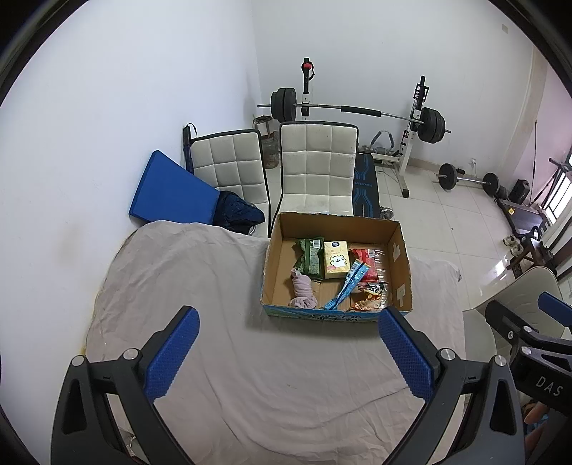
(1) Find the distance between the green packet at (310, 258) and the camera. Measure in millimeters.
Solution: Roughly 565 mm from the viewpoint.
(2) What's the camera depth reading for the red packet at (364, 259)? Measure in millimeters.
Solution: Close to 557 mm.
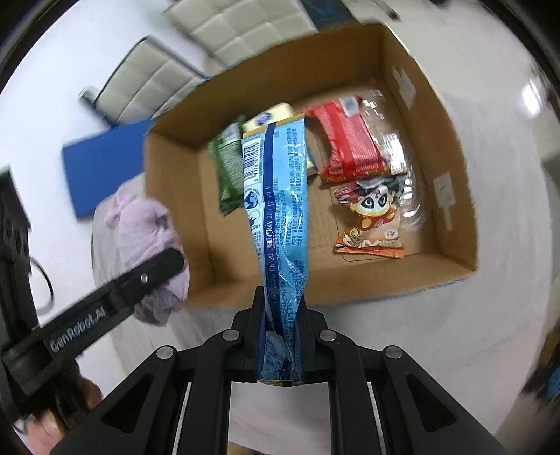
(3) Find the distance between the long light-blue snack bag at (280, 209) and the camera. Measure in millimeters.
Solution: Roughly 91 mm from the viewpoint.
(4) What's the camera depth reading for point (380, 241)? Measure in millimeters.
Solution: Close to 254 mm.
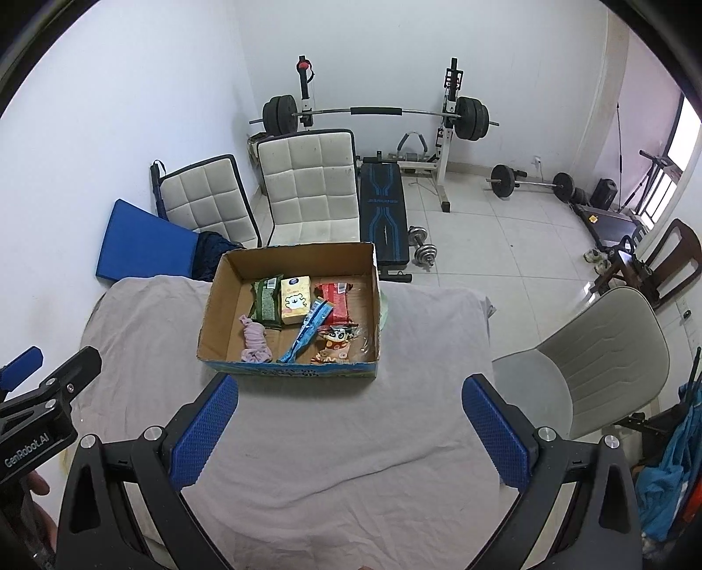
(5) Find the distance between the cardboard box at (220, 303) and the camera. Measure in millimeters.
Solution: Roughly 582 mm from the viewpoint.
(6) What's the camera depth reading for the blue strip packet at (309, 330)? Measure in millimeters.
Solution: Close to 576 mm.
